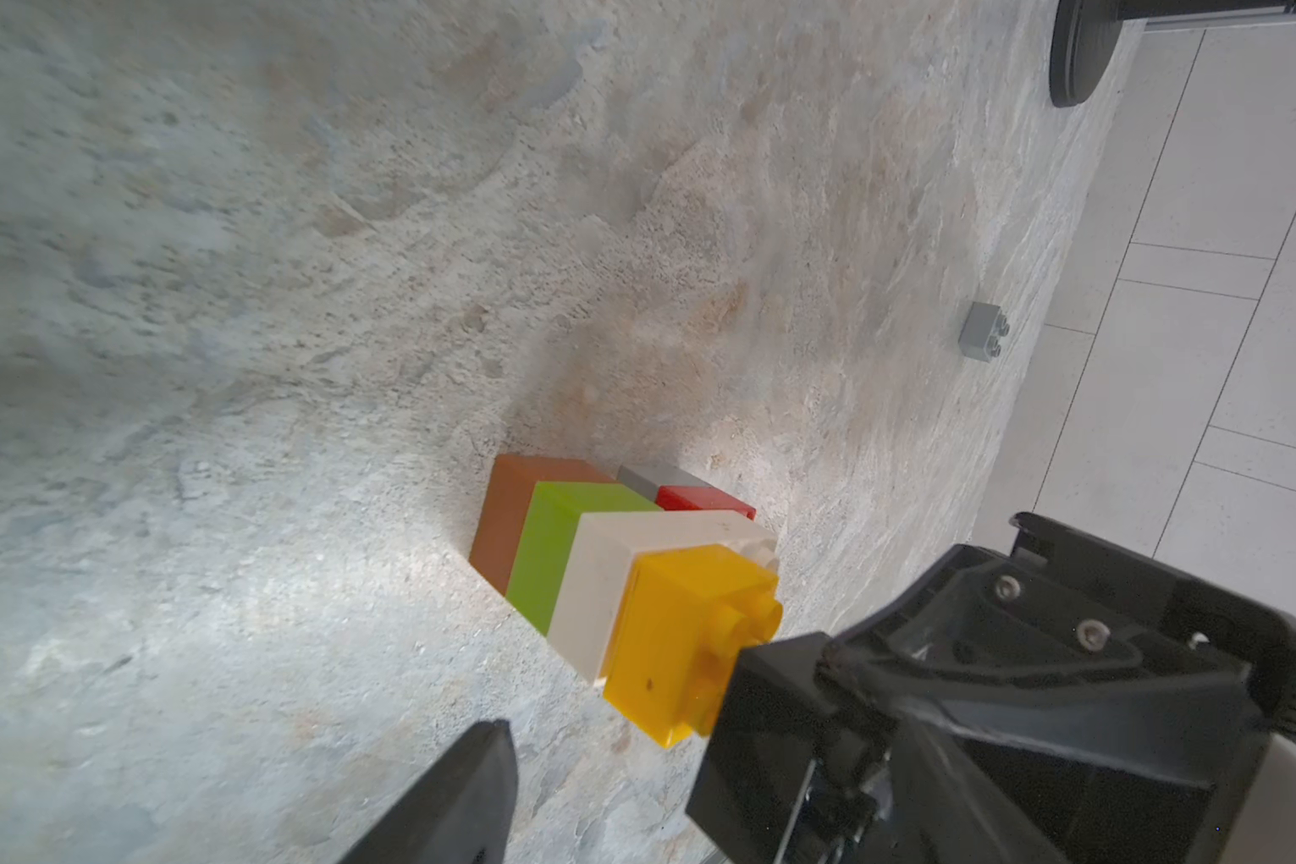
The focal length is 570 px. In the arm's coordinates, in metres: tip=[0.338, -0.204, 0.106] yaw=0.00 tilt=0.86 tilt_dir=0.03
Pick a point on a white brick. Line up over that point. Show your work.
White brick: at (612, 573)
Where the gripper would land: (446, 525)
Gap right in the picture ≈ 0.011 m
Gap up in the picture ≈ 0.007 m (as if seen from straight overhead; perspective puts the point's pixel below the landing spot)
Picture right, in the arm's axes = (cos(yaw), sin(yaw)) = (cos(0.00), sin(0.00)) = (1.000, 0.000)
Picture up, in the arm's axes = (-sin(yaw), cos(yaw)) = (0.000, 1.000)
Move = gap right · picture right + gap up · picture up = 0.011 · (1.000, 0.000) + 0.007 · (0.000, 1.000) = (0.011, 0.007) m
Target = tip + move = (0.338, -0.204) + (0.011, 0.007) = (0.349, -0.197) m
Length of the move = √(0.011² + 0.007²) = 0.013 m
Lined up before moving (within 0.02 m)? 0.013 < 0.02, so yes
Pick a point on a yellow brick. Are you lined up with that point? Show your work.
Yellow brick: at (683, 635)
Where the gripper would land: (446, 525)
Gap right in the picture ≈ 0.012 m
Gap up in the picture ≈ 0.003 m
Picture right, in the arm's axes = (cos(yaw), sin(yaw)) = (cos(0.00), sin(0.00)) = (1.000, 0.000)
Picture up, in the arm's axes = (-sin(yaw), cos(yaw)) = (0.000, 1.000)
Move = gap right · picture right + gap up · picture up = 0.012 · (1.000, 0.000) + 0.003 · (0.000, 1.000) = (0.012, 0.003) m
Target = tip + move = (0.338, -0.204) + (0.012, 0.003) = (0.350, -0.201) m
Length of the move = √(0.012² + 0.003²) = 0.012 m
Lined up (within 0.02 m)? 0.012 < 0.02, so yes
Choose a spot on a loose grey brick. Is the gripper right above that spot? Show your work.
Loose grey brick: at (984, 332)
Where the gripper would land: (446, 525)
Gap right in the picture ≈ 0.379 m
Gap up in the picture ≈ -0.036 m (as if seen from straight overhead; perspective puts the point's pixel above the landing spot)
Picture right, in the arm's axes = (cos(yaw), sin(yaw)) = (cos(0.00), sin(0.00)) = (1.000, 0.000)
Picture up, in the arm's axes = (-sin(yaw), cos(yaw)) = (0.000, 1.000)
Move = gap right · picture right + gap up · picture up = 0.379 · (1.000, 0.000) + (-0.036) · (0.000, 1.000) = (0.379, -0.036) m
Target = tip + move = (0.338, -0.204) + (0.379, -0.036) = (0.717, -0.240) m
Length of the move = √(0.379² + (-0.036)²) = 0.381 m
Lined up (within 0.02 m)? 0.381 ≥ 0.02, so no
